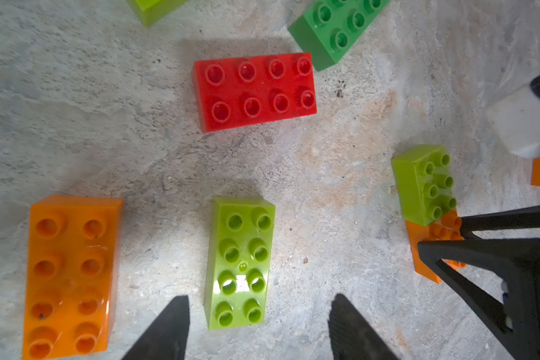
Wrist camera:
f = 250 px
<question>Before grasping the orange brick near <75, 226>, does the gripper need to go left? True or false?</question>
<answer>True</answer>
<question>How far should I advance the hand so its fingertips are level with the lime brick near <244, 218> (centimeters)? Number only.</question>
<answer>3.6</answer>
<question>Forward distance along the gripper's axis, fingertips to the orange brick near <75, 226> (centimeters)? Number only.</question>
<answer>1.8</answer>
